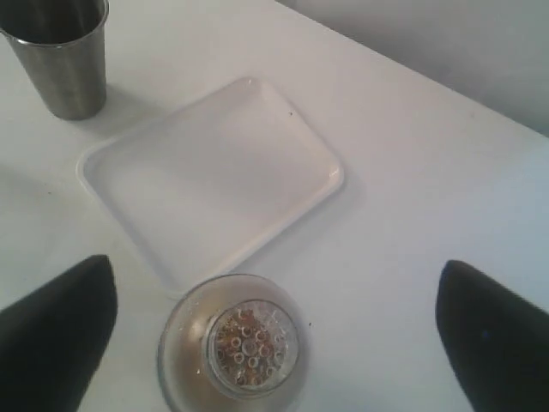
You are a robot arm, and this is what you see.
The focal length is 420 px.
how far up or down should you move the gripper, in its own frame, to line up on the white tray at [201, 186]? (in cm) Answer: Down: 8.0 cm
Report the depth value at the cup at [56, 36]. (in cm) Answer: About 41.0 cm
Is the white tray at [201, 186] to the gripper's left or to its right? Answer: Left
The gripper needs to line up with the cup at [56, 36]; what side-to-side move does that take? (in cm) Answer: Left: 20.6 cm
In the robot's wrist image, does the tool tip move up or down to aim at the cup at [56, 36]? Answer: Up
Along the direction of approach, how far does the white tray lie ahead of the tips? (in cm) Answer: About 31.6 cm
